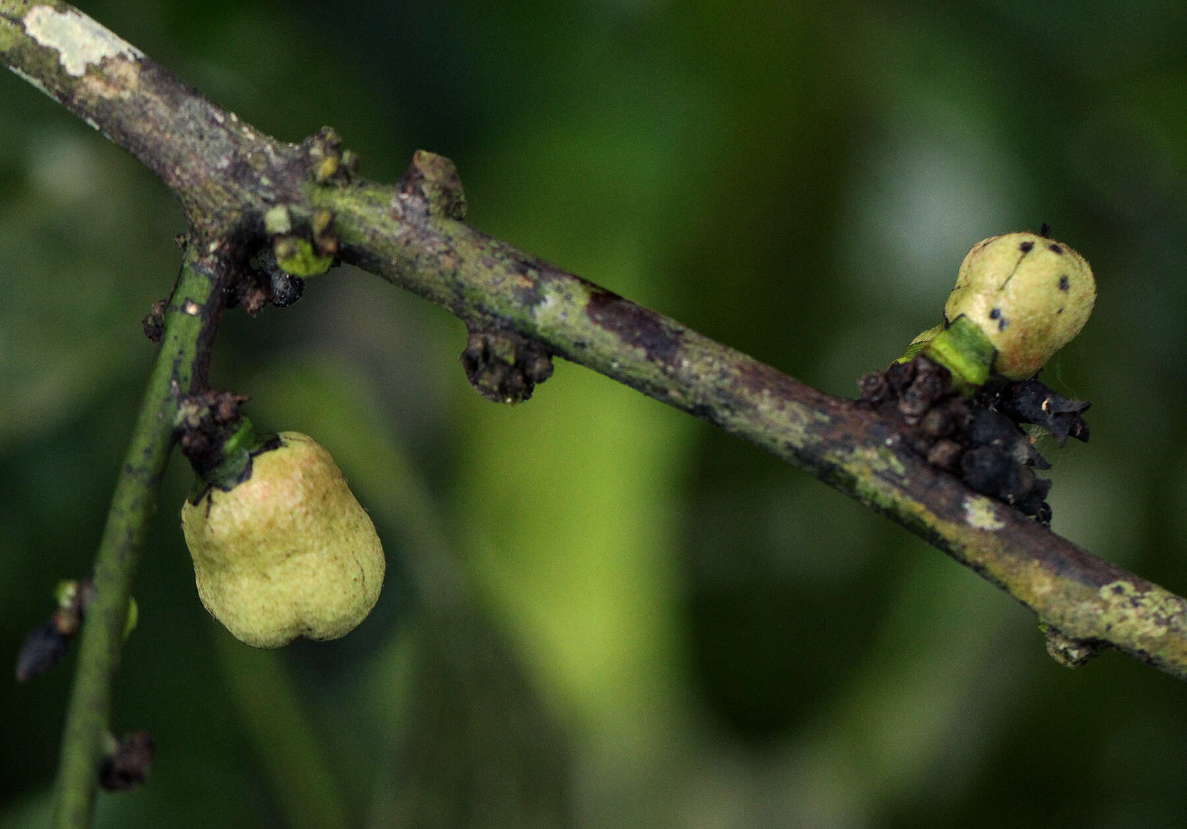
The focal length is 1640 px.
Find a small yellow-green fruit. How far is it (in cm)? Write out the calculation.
Location: (286, 549)
Edges: (265, 452), (305, 637)
Size in pixels = √((305 - 265)² + (637 - 452)²) = 189 px
True size ≈ 1.2 cm
Depth = focal length × true size / size in pixels = 1640 × 1.2 / 189 = 10.4 cm
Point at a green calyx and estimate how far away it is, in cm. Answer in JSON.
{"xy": [958, 353], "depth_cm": 10.6}
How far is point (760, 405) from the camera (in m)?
0.102
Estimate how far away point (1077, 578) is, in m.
0.101
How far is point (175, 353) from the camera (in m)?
0.099
